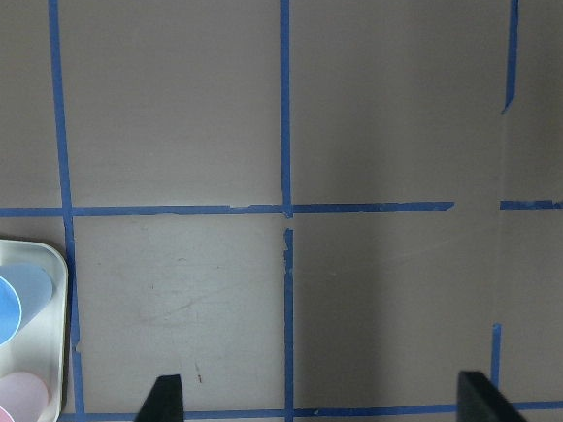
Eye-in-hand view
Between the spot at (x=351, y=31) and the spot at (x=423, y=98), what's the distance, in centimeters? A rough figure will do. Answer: Roughly 11cm
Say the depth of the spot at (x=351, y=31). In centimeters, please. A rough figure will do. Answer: Roughly 48cm
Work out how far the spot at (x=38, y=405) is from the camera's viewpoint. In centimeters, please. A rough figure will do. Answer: Roughly 48cm
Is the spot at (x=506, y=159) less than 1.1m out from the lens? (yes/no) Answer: Yes
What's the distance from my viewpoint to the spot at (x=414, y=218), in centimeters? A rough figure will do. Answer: Roughly 50cm
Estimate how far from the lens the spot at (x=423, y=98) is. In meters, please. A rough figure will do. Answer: Roughly 0.49m
